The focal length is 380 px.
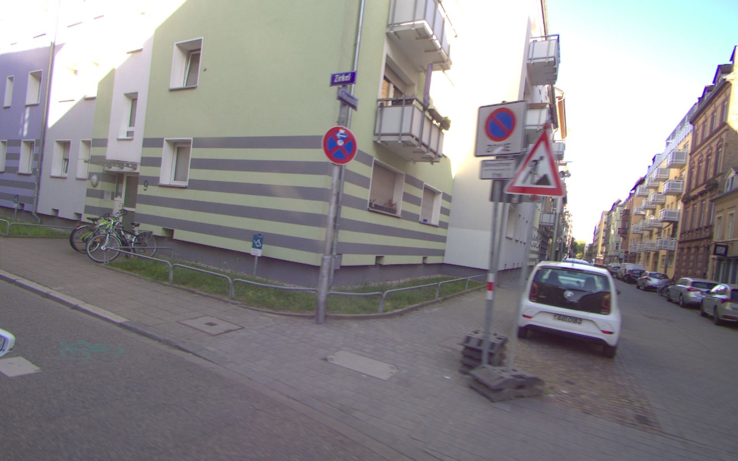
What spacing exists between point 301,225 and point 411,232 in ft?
17.4

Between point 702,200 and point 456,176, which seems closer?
point 456,176

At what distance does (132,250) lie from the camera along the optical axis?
32.1 ft

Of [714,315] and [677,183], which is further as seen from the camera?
[677,183]

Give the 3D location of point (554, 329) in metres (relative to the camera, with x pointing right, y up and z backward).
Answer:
(3.18, -1.47, -6.56)

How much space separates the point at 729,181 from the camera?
26.2 meters

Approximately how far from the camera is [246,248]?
31.0 ft

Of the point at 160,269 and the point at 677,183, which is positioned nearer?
the point at 160,269

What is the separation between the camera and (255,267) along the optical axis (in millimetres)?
9549

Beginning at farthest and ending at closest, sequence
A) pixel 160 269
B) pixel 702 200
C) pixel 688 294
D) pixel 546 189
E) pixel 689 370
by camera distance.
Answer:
pixel 702 200
pixel 688 294
pixel 160 269
pixel 689 370
pixel 546 189

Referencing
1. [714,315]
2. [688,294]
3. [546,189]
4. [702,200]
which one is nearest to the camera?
[546,189]

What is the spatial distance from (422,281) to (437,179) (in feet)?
13.7

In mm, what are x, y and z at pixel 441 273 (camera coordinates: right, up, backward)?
(3136, -1403, -16857)

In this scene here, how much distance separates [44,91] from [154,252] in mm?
10563

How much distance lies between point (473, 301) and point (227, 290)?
6.94 metres

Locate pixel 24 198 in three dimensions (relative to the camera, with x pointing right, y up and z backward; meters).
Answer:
(-14.19, 1.66, -15.52)

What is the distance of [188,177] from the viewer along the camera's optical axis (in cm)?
1052

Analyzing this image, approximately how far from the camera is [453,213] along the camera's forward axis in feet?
54.3

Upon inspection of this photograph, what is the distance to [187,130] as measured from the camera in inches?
422

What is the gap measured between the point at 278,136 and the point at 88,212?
340 inches

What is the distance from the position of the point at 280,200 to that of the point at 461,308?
17.0ft

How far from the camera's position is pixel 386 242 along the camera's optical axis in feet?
37.1

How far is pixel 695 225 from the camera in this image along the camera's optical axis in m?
32.4
